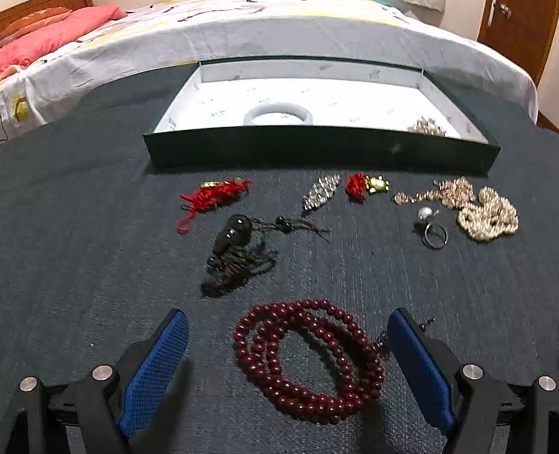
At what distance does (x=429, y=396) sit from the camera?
0.220ft

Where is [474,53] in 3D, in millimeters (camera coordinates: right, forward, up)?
(423, 446, 388)

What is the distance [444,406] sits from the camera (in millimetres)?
57

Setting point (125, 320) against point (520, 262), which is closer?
point (125, 320)

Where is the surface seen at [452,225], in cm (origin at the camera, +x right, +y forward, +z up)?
(13.1, 19.3, 0.2)

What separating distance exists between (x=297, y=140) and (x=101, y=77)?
0.59 m

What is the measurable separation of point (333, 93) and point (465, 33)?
2.12 m

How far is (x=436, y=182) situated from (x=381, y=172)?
0.170ft

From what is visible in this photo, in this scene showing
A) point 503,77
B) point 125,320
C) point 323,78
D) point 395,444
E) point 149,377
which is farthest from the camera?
point 503,77

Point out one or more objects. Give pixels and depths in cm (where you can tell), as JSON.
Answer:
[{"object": "box wall", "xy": [322, 154], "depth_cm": 23.1}, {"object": "black cord pendant", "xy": [237, 253]}, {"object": "dark red bead coil", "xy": [310, 361], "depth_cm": 13.4}, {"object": "desk", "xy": [53, 263], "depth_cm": 17.2}]

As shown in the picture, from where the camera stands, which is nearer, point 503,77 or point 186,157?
point 186,157

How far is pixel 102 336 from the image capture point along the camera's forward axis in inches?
5.47

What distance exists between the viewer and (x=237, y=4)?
754mm

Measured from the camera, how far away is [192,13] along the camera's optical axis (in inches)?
26.07

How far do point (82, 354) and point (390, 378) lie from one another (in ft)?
0.57

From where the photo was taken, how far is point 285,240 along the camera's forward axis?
18.5 cm

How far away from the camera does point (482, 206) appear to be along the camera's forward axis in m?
0.20

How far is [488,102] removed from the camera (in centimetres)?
41.5
